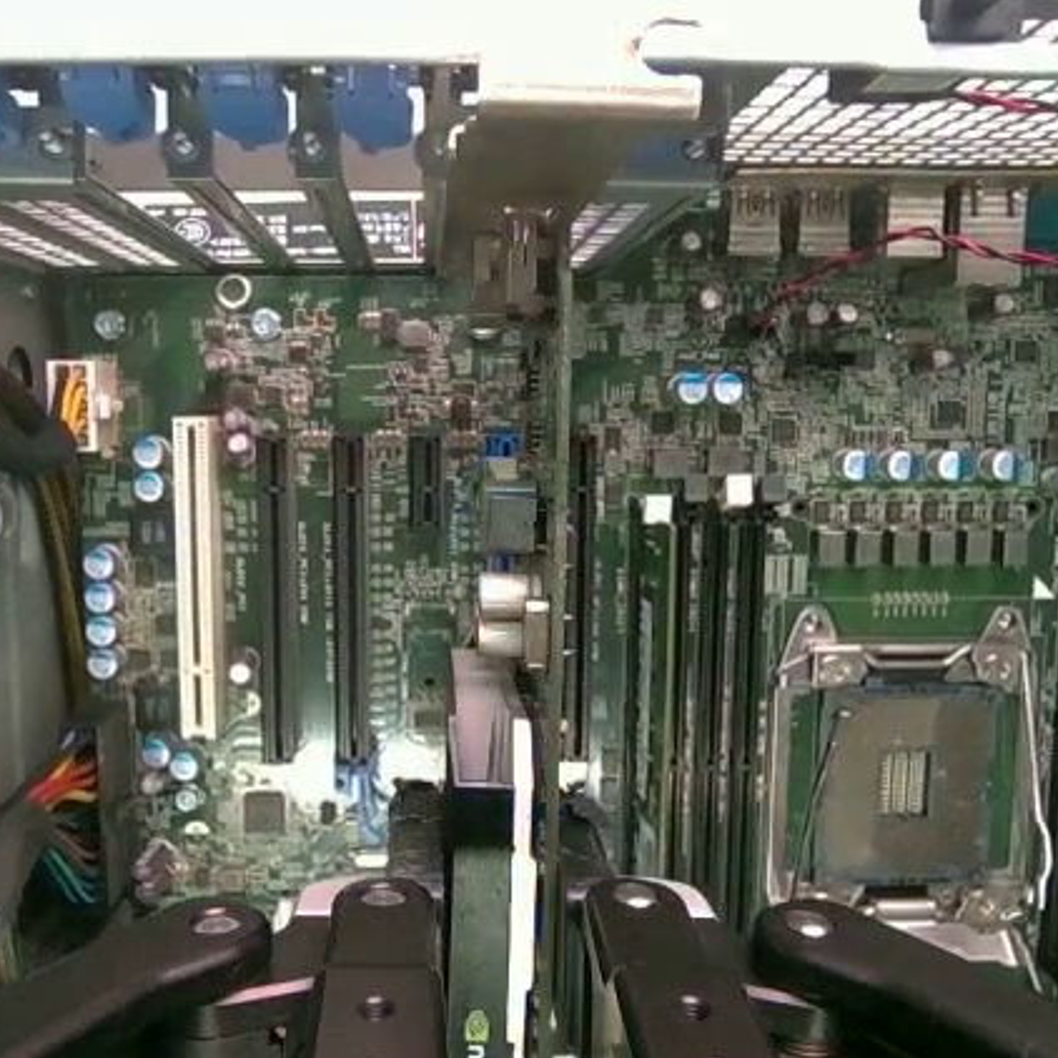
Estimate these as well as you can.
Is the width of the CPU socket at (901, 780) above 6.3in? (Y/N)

N

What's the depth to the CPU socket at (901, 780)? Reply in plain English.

From where the picture was taken, the CPU socket at (901, 780) is about 28.0cm away.

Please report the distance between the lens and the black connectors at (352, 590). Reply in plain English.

Along the camera's viewing axis, the black connectors at (352, 590) is 27.2cm out.

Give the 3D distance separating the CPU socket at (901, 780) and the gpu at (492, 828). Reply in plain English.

Measured in 3D, the distance from the CPU socket at (901, 780) to the gpu at (492, 828) is 20.0cm.

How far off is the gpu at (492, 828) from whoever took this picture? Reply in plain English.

The distance between the lens and the gpu at (492, 828) is 12.7cm.

